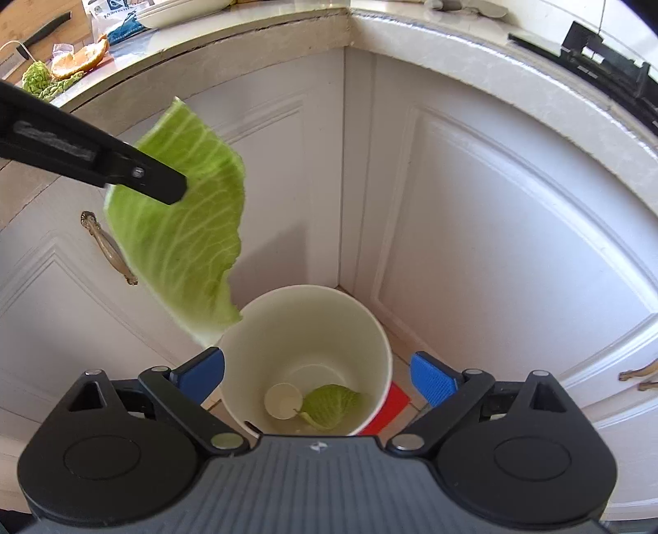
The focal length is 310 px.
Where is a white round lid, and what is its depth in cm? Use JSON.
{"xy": [283, 401], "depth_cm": 55.2}
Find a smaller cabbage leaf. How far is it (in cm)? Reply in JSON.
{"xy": [331, 406], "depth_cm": 55.5}
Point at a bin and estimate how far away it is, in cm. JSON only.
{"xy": [255, 328], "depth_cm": 48.7}
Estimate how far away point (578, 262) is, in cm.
27.4
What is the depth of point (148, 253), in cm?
14.6
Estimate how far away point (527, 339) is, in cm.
41.6
